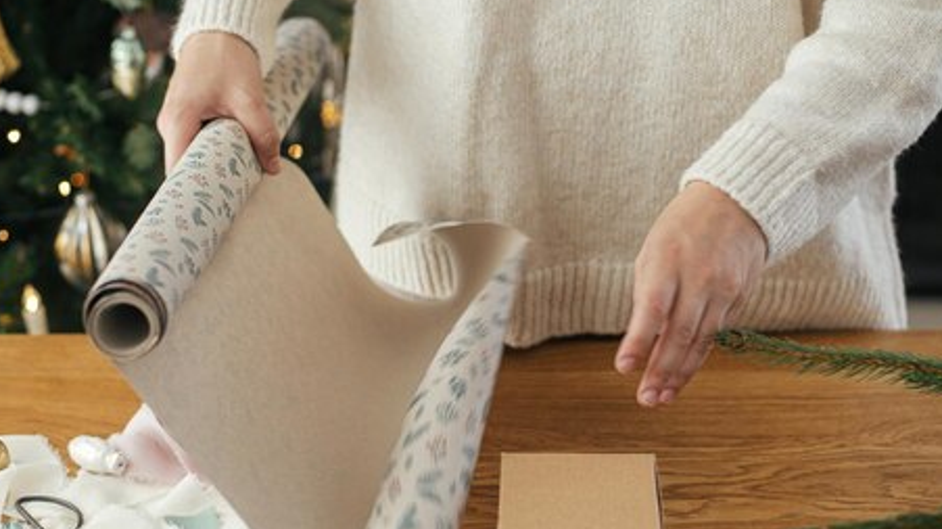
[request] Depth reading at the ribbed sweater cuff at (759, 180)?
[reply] 1.45 metres.
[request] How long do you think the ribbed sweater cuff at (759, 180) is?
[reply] 0.08 metres.
